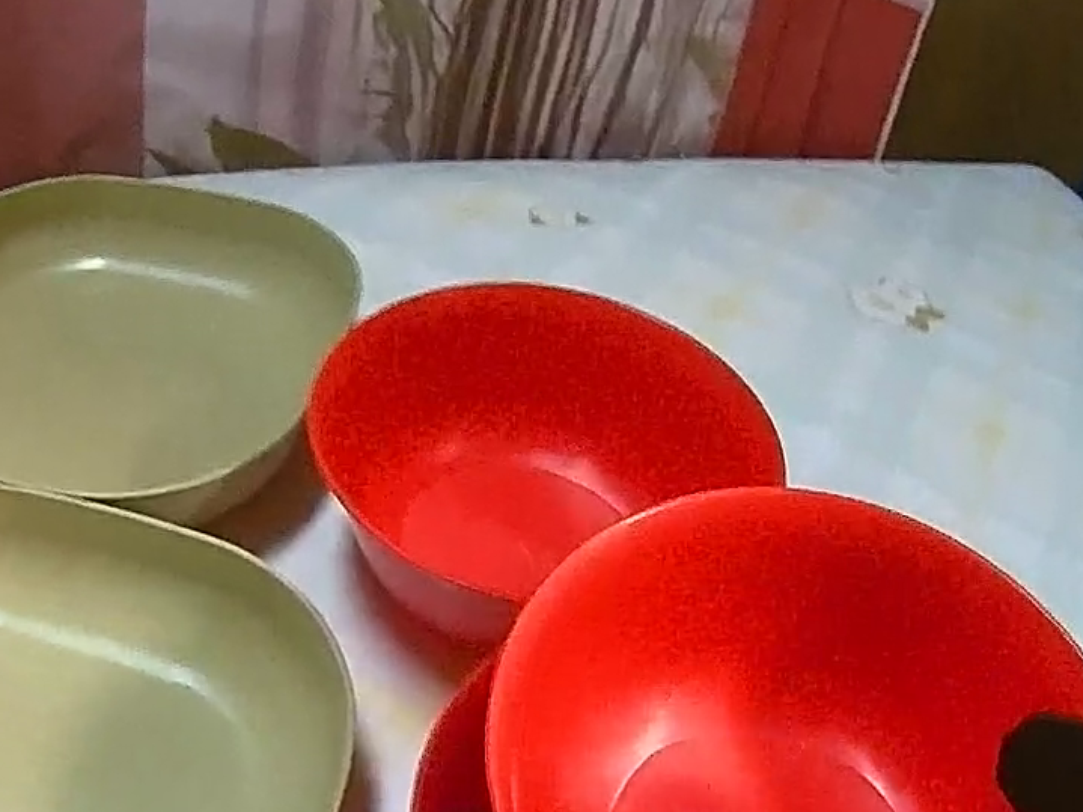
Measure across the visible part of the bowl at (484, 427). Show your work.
Physical span ≈ 9.6 cm
Edges: (352, 522), (689, 336)
Span in the image = √((689 − 352)² + (522 − 336)²) = 385 px
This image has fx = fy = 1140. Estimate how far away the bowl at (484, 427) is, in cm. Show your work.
Distance from the camera = focal length × physical span / span in the image = 1140 × 9.6 / 385 = 28.4 cm
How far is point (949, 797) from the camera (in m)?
0.202
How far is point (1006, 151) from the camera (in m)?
0.626
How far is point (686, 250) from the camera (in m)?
0.424
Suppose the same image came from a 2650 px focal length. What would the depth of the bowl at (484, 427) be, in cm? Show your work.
Distance from the camera = focal length × physical span / span in the image = 2650 × 9.6 / 385 = 66.1 cm
